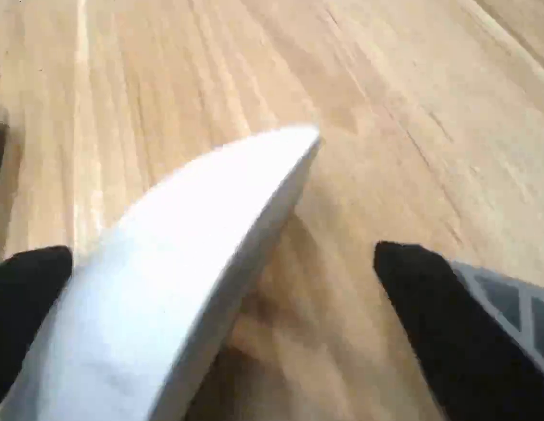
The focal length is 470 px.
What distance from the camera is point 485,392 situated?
78 millimetres

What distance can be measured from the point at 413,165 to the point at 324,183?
0.092 ft

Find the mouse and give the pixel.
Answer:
(144, 332)

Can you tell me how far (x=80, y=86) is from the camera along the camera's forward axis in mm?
170

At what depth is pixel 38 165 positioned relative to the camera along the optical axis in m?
0.148

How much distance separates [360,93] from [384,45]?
0.097 feet

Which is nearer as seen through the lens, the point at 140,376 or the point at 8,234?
the point at 140,376

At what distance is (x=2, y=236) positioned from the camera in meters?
0.133

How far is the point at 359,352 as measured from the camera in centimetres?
11.4

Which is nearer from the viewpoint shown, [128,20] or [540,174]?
[540,174]

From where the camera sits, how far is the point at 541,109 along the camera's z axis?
0.154m

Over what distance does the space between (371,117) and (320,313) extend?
0.070 meters

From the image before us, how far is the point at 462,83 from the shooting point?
6.40 inches

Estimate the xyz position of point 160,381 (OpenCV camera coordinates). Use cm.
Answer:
(-1.7, 2.8, 7.5)

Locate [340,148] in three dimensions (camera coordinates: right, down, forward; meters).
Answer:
(0.022, -0.019, 0.148)

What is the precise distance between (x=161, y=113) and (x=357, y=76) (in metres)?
0.072

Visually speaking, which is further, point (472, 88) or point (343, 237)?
point (472, 88)

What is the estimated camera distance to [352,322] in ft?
0.387
